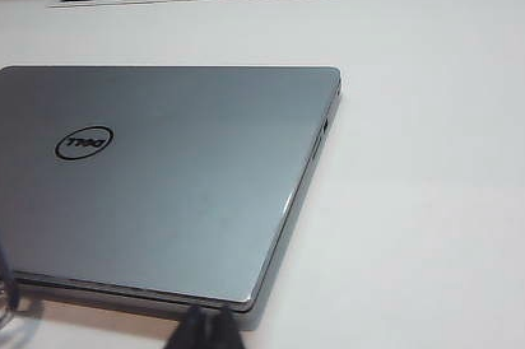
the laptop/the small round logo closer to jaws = laptop
